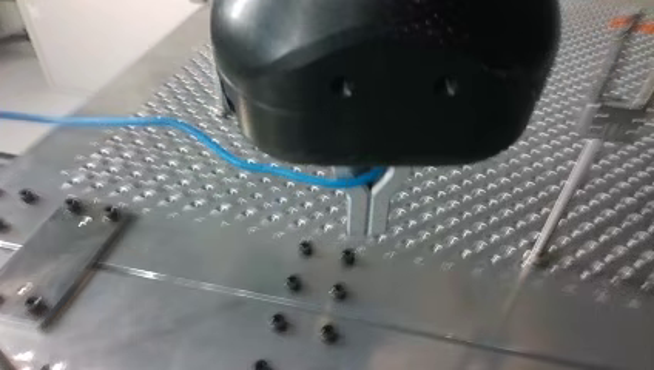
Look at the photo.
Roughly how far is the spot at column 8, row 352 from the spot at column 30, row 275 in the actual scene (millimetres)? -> The distance is about 53mm.
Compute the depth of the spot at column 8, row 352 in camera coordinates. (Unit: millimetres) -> Its depth is about 259mm.
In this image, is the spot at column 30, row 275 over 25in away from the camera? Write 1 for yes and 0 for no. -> 0
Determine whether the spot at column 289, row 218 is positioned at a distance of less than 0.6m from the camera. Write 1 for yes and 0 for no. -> 1
